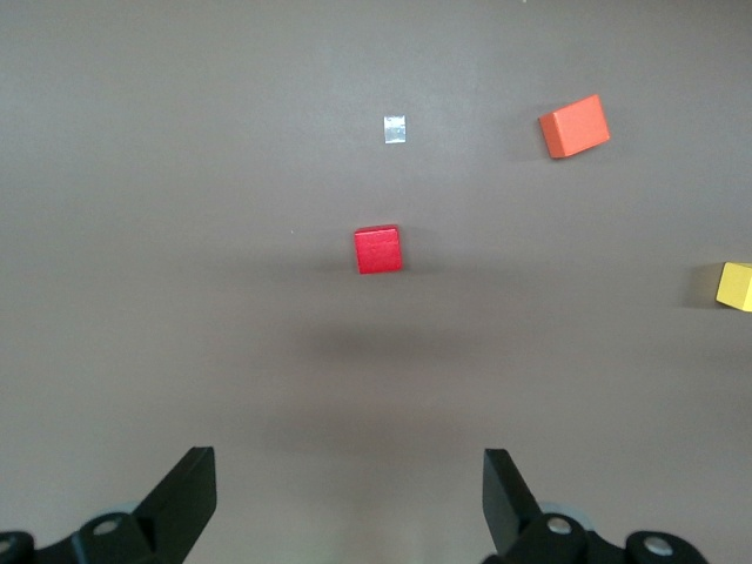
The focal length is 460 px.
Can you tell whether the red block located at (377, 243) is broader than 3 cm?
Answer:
Yes.
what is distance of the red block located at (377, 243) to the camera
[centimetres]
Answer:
~51.4 cm.
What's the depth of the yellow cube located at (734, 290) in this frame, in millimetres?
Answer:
~531 mm.
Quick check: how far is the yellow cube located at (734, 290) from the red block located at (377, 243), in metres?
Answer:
~0.424 m.
